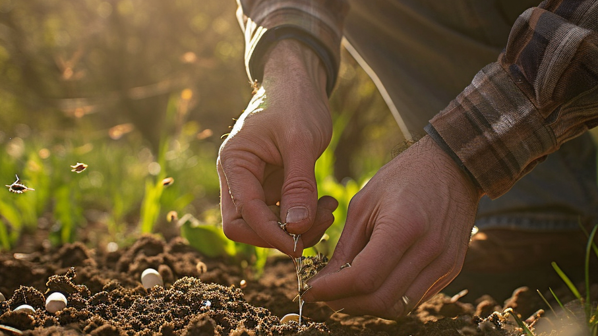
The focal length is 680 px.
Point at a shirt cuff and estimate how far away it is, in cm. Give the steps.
Pixel: (494, 130)
Opposite edges: (473, 79), (515, 182)
Span in the image = √((515 - 473)² + (182 - 79)²) = 111 px
Real span ≈ 11.3 cm
Distance from the camera = focal length × real span / span in the image = 680 × 11.3 / 111 = 69.2 cm
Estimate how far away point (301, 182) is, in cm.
71.9
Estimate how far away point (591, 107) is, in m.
0.681
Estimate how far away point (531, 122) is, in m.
0.680
